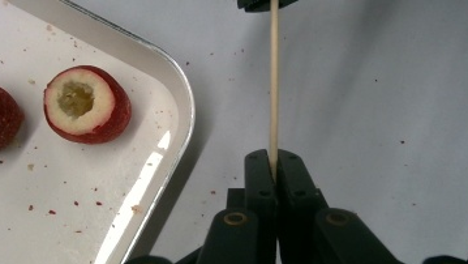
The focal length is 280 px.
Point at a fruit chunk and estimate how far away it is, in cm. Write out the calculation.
Position in the image: (86, 101)
Edges: (87, 66), (87, 143)
Span in the image = 143 - 66 = 77 px
True span ≈ 2.9 cm
Distance from the camera = focal length * true span / span in the image = 280 * 2.9 / 77 = 10.5 cm
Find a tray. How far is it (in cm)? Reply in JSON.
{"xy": [61, 198], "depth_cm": 12.1}
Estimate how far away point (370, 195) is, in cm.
13.2
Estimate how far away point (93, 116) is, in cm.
10.6
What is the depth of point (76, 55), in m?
0.126
